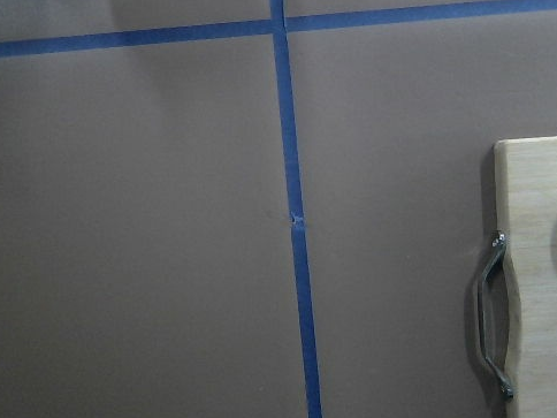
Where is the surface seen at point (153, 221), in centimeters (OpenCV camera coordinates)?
(-8.5, 0.9, 36.3)

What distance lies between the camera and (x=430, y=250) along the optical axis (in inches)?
14.56

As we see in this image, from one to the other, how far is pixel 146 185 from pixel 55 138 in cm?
6.8

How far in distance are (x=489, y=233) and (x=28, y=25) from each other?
341 mm

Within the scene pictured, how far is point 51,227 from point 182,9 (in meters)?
0.170

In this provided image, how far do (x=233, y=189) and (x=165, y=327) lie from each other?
0.106 m

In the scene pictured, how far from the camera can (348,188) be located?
366 mm

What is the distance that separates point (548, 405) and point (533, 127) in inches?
7.46

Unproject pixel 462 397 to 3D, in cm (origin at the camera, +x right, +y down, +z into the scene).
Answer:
(12.9, 13.3, 37.7)

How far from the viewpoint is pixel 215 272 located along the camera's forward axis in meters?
0.367

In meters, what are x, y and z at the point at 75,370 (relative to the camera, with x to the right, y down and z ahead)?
(-0.139, 0.110, 0.368)

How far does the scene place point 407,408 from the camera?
1.234 feet

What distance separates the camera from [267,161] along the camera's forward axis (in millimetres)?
363

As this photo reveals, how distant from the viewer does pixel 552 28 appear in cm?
36.2

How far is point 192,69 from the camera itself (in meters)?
0.358

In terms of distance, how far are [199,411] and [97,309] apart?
100 millimetres

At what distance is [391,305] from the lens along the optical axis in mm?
372

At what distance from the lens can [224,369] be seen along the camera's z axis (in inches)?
14.61
